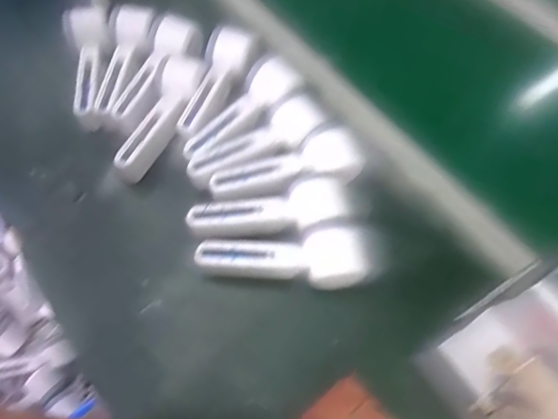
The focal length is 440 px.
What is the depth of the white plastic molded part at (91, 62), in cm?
53.7
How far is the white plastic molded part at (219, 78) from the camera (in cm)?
51.6
